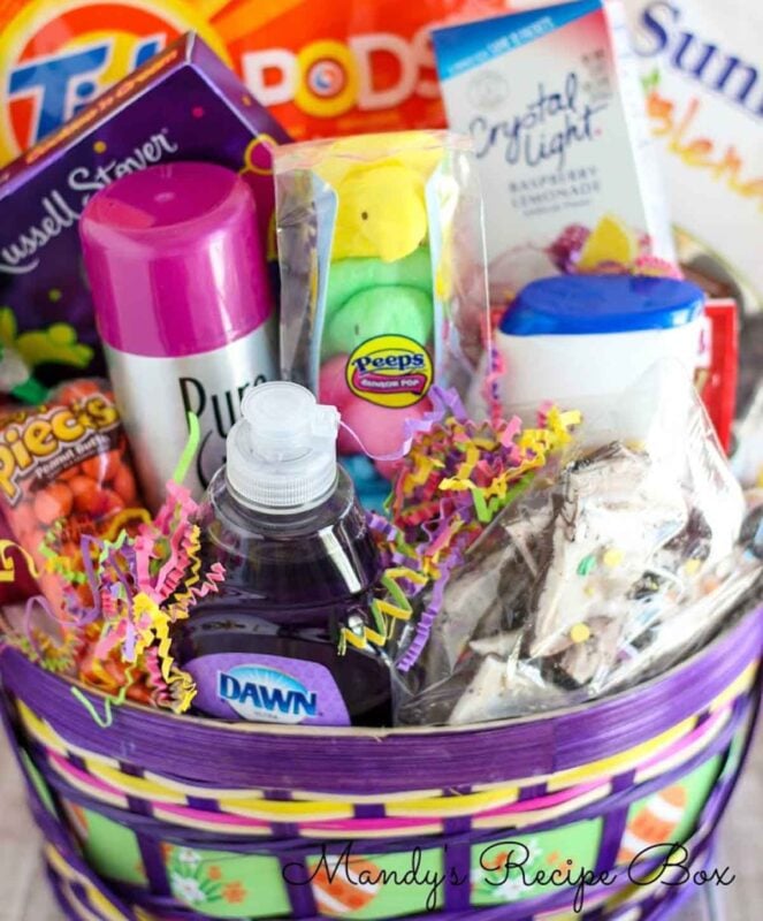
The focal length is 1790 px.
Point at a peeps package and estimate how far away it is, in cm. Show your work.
Position in the image: (380, 276)
Edges: (380, 136), (380, 470)
Span in the image = 470 - 136 = 334 px
Real span ≈ 11.8 cm
Distance from the camera = focal length * real span / span in the image = 1790 * 11.8 / 334 = 63.2 cm
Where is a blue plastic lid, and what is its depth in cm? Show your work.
Position in the image: (602, 305)
Edges: (505, 312), (703, 298)
Span in the image = sqrt((703 - 505)^2 + (312 - 298)^2) = 198 px
Real span ≈ 7.1 cm
Distance from the camera = focal length * real span / span in the image = 1790 * 7.1 / 198 = 64.2 cm
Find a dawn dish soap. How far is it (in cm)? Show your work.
Position in the image: (284, 575)
Edges: (280, 381), (289, 722)
Span in the image = sqrt((289 - 280)^2 + (722 - 381)^2) = 341 px
Real span ≈ 11.0 cm
Distance from the camera = focal length * real span / span in the image = 1790 * 11.0 / 341 = 57.7 cm
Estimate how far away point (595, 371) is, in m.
0.632
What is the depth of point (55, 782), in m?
0.648
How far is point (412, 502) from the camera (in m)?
0.626
